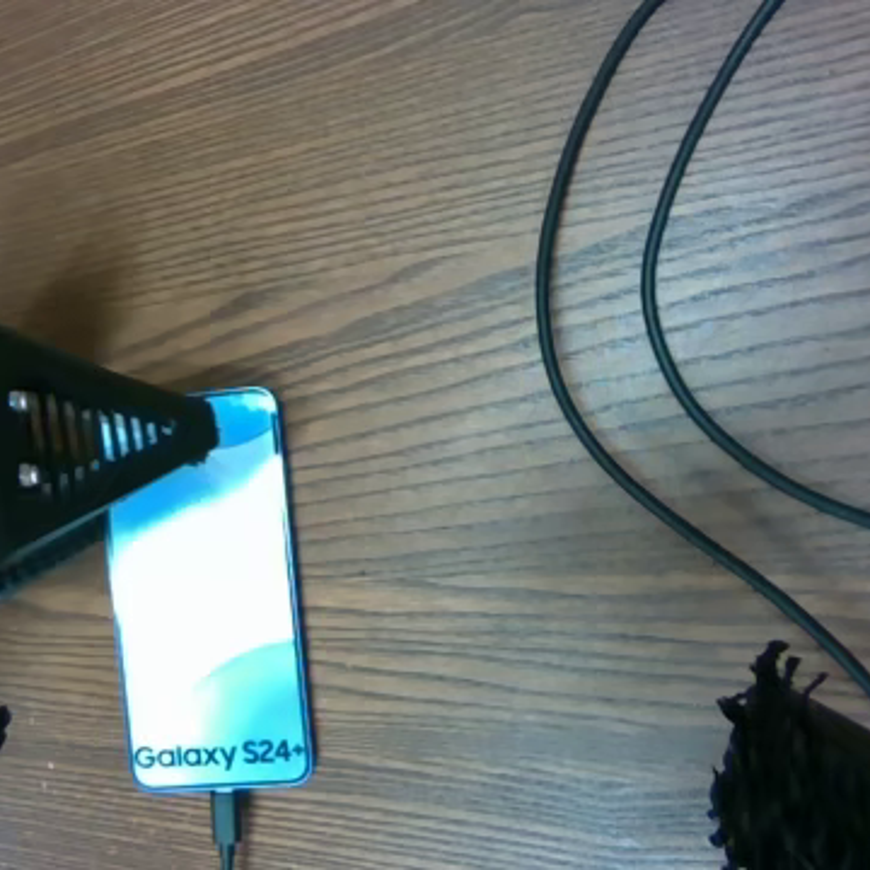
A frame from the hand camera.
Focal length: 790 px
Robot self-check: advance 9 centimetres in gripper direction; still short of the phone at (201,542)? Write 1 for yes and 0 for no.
1

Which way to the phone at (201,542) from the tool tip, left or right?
left

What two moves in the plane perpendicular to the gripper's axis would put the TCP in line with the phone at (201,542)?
6.7 centimetres to the left; 10.7 centimetres down

